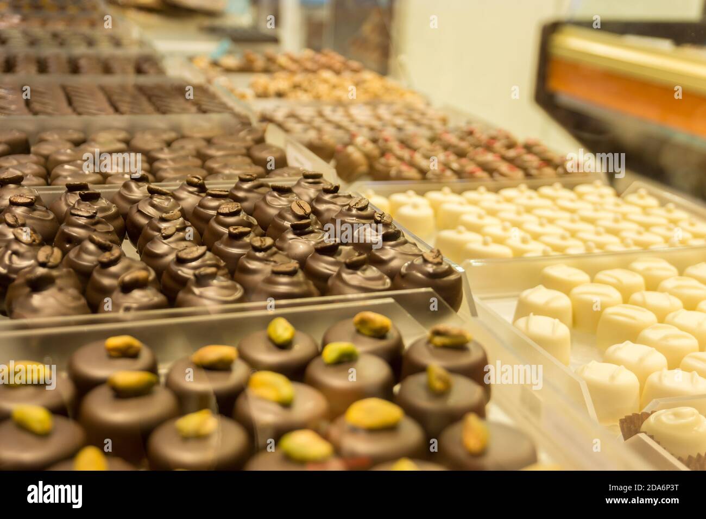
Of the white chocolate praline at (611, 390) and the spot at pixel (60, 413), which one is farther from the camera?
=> The white chocolate praline at (611, 390)
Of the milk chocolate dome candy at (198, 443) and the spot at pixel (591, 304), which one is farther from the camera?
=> The spot at pixel (591, 304)
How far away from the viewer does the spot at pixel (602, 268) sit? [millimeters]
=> Roughly 476 mm
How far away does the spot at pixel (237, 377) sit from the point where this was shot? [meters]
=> Roughly 0.299 m
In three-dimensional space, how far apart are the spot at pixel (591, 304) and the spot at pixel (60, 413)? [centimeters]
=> Roughly 23.1 cm
